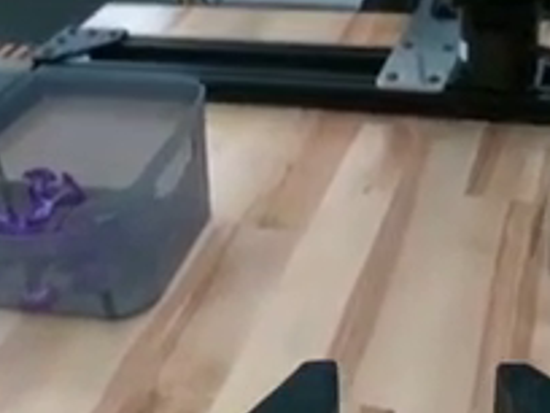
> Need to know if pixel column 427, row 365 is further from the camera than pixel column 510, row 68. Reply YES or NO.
NO
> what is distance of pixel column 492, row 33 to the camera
about 59.0 cm
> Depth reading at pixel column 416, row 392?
about 41.0 cm
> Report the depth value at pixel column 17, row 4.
about 340.2 cm
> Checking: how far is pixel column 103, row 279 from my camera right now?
about 46.5 cm
